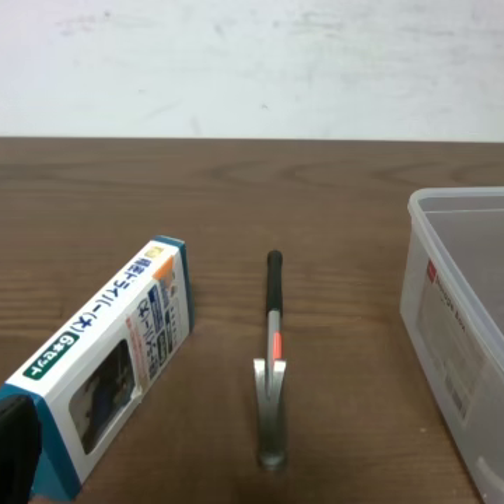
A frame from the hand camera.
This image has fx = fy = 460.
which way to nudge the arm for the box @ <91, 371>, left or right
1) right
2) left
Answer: 2) left
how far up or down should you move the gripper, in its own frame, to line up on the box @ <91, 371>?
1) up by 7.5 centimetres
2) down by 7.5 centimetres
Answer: 2) down by 7.5 centimetres
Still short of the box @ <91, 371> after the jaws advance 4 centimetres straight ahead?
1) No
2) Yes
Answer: 2) Yes
